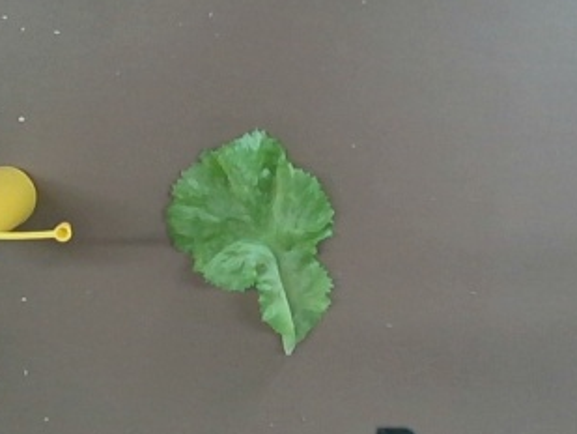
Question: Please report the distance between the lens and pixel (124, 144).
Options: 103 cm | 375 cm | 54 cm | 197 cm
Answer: 54 cm

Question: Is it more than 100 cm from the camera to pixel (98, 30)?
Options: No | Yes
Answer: No

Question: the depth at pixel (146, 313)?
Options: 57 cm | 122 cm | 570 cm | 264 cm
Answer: 57 cm

